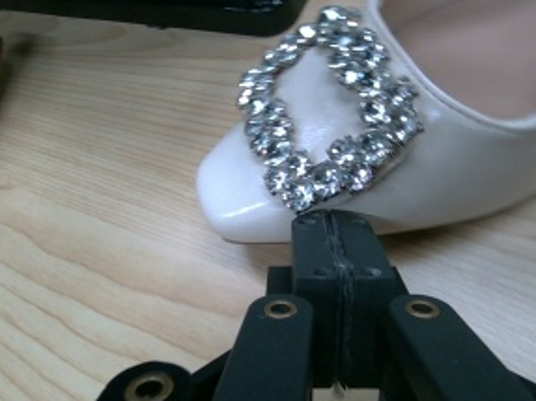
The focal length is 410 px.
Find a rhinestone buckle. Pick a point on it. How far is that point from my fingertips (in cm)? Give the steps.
Where the fingertips would meet: at (326, 247), depth ≈ 11.2 cm
Rhinestone buckle: at (307, 181), depth ≈ 10.1 cm
Ahead = object depth - fingertip depth = 10.1 - 11.2 = -1.1 cm
Right of the fingertips ≈ -0.6 cm
Down from the fingertips ≈ -1.7 cm
Straight-line distance = √(ahead² + right² + down²) = √((-1.1)² + (-0.6)² + (-1.7)²) = 2.1 cm
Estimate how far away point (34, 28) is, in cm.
22.8
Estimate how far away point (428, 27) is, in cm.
14.0
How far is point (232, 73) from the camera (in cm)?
17.5
